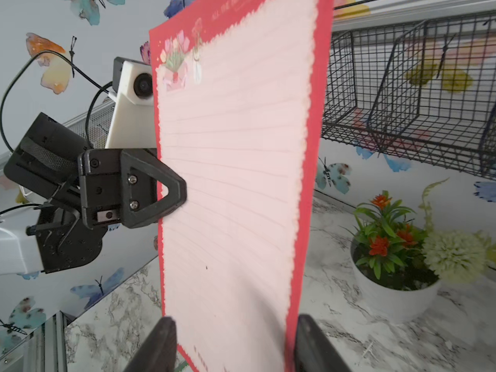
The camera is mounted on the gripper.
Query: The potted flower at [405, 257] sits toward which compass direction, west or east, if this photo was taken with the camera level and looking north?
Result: east
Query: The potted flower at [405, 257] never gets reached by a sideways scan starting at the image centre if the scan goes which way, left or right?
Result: left
